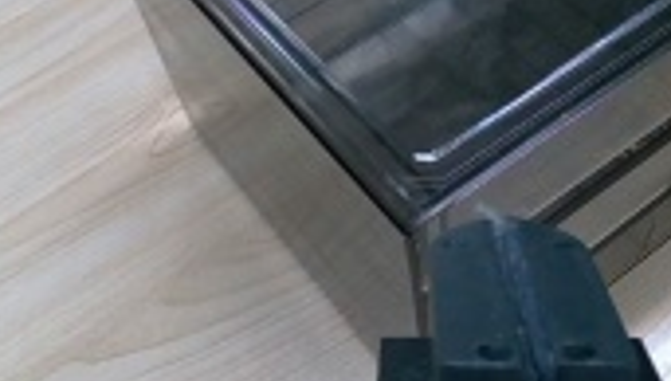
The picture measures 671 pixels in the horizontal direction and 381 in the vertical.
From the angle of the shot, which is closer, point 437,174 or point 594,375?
point 594,375

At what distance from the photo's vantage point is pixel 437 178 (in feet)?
0.493

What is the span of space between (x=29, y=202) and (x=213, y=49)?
0.412 ft

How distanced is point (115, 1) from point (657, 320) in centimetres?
22.8

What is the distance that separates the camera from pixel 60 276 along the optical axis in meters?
0.271

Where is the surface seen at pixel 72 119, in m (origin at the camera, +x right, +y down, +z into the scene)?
(-0.090, -0.024, 0.305)

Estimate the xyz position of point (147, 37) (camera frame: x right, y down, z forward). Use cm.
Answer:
(-6.8, -5.6, 32.3)

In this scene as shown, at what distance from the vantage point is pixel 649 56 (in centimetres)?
16.4

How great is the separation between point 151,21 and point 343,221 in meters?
0.096

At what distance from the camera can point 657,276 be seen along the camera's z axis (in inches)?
9.67

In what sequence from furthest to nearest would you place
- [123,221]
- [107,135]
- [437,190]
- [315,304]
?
[107,135] → [123,221] → [315,304] → [437,190]

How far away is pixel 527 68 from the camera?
162 mm

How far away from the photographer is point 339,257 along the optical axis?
0.206m

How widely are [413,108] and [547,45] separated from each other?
30mm

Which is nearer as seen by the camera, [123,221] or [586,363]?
[586,363]

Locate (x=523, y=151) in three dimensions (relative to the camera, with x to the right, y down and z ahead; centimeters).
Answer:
(3.5, -0.7, 15.6)

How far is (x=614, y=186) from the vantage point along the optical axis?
0.627ft

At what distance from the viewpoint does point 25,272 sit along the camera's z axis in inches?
10.78

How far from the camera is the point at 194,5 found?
186mm

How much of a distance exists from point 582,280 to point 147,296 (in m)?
0.193

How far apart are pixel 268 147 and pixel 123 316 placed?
0.089 metres

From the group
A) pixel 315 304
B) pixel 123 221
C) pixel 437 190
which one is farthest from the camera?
pixel 123 221

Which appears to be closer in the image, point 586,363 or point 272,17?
point 586,363
